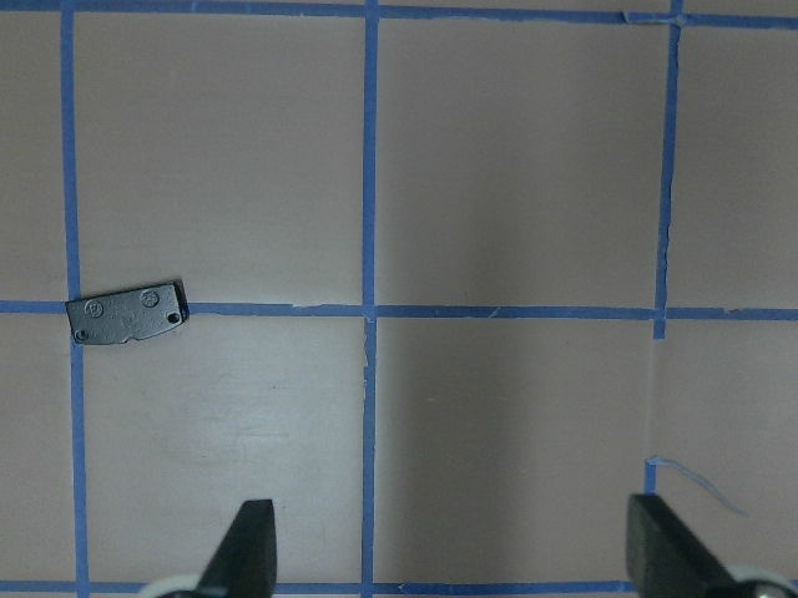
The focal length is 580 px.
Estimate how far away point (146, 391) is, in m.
0.479
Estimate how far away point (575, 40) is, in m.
0.450
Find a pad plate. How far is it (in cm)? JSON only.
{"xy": [127, 313], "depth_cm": 46.1}
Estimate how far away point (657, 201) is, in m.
0.473
